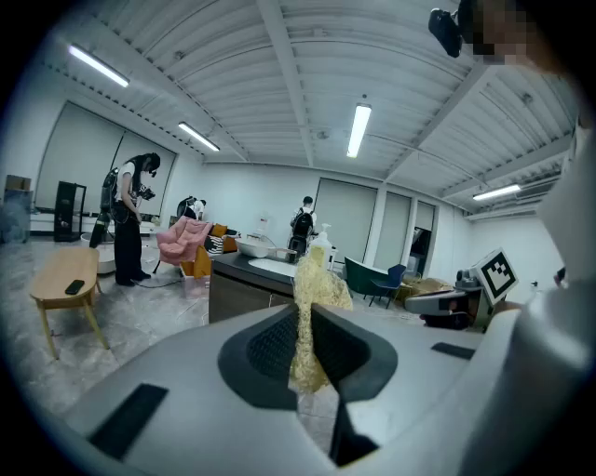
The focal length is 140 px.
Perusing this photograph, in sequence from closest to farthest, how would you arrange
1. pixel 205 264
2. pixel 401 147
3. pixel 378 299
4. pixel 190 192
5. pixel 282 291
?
pixel 282 291 < pixel 205 264 < pixel 401 147 < pixel 378 299 < pixel 190 192

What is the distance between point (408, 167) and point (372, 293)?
2832 mm

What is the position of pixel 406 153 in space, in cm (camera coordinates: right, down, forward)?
(193.1, -150.9, 200.6)

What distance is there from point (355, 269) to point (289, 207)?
7.293ft

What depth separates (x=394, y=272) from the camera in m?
2.264

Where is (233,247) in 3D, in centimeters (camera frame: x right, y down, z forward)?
(-182.6, 32.3, 356.2)

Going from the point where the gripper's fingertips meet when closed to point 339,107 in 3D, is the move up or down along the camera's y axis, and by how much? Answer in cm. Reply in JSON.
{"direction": "up", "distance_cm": 192.6}

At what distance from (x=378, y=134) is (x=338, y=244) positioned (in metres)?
2.584

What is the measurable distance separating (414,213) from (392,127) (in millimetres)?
2371

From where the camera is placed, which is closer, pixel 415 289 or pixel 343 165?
pixel 415 289

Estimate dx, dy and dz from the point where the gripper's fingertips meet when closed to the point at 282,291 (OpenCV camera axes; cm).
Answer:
(-9.9, 22.0, 54.8)

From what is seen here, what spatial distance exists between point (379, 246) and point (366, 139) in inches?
99.21

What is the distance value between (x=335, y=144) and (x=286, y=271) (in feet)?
9.258

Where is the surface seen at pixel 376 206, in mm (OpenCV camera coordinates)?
(1926, -741, 3304)

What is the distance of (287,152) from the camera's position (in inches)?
131.38

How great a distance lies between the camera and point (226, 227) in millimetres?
3767

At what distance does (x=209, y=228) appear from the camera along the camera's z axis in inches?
82.08

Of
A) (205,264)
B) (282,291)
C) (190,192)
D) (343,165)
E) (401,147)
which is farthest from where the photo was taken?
(190,192)

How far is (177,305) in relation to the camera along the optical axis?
1.097 meters

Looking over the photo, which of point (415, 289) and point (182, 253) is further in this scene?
point (415, 289)

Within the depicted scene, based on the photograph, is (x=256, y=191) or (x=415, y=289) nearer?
(x=415, y=289)

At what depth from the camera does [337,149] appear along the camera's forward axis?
8.898ft

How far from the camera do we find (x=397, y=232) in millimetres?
3285

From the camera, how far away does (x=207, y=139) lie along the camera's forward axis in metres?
2.433

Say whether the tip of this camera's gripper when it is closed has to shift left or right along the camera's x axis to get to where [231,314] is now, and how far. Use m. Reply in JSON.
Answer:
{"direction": "left", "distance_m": 0.415}

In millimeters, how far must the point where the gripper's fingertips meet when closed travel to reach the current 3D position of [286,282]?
586

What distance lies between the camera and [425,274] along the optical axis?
3058 millimetres
